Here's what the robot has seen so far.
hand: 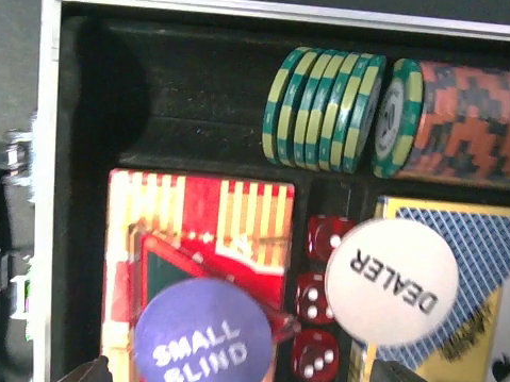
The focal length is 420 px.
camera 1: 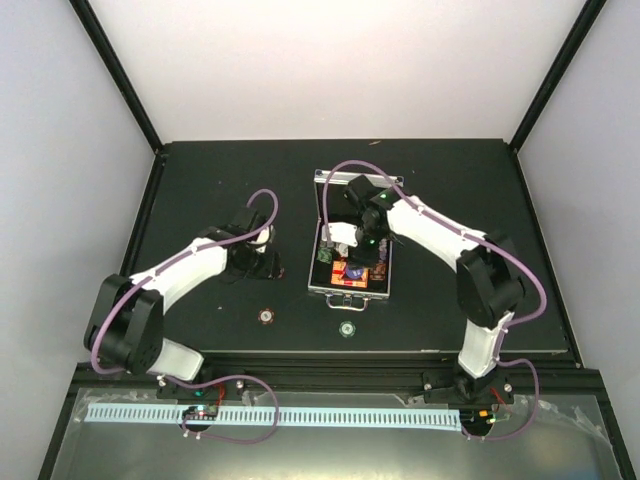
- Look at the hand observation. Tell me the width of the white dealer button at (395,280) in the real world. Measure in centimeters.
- Roughly 4.7 centimetres
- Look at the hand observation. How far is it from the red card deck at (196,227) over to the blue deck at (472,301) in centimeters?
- Roughly 10.5 centimetres
